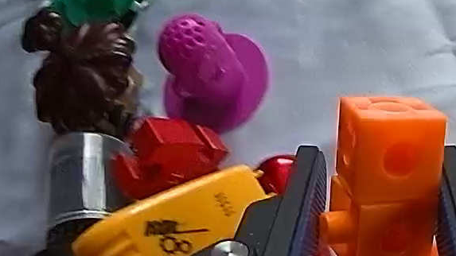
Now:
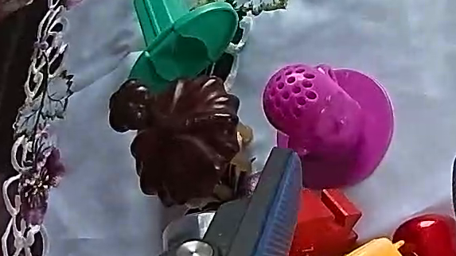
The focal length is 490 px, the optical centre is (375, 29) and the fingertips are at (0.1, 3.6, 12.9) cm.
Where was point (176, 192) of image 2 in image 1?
[68, 119]
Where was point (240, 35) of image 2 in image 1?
out of view
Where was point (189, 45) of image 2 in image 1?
out of view
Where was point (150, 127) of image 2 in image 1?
[56, 53]
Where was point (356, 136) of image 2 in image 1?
[234, 88]
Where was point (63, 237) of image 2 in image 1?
out of view
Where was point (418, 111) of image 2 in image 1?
[291, 75]
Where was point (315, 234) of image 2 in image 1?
[186, 162]
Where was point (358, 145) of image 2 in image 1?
[235, 96]
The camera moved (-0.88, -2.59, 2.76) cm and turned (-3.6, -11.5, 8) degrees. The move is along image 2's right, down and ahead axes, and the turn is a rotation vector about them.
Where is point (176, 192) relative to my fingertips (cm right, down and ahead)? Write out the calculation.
Match in image 1: (68, 119)
Lens distortion: large, but it mostly cancels out here
Without the rotation = (68, 119) rotated by (3.6, 11.5, -8) degrees = (205, 112)
Disparity in y = 112 - 192 = -80 px
Pixels from centre = 112 - 29 = 83 px
Depth = (focal length * move down - pixels from centre * move ahead) / disparity = (490 * (-2.59) - 83 * 2.76) / (-80) = (-1269.1 - 229.08) / (-80) = -1498.18 / (-80) = 18.7 cm
Right of the camera ~ -8.5 cm
Down from the camera ~ 6.9 cm
Offset = (right, down, depth) - fingertips = (-8.5, 6.9, 18.7) - (0.1, 3.6, 12.9) = (-8.6, 3.3, 5.8) cm
Would closing now pinch that exact spot? no
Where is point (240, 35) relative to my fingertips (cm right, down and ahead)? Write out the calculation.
Match in image 1: out of view, so can't triangulate
Depth by eye ~ 26.5 cm
Right of the camera ~ -7.5 cm
Down from the camera ~ 0.3 cm
Offset = (right, down, depth) - fingertips = (-7.5, 0.3, 26.5) - (0.1, 3.6, 12.9) = (-7.6, -3.3, 13.6) cm
Would closing now pinch that exact spot? no
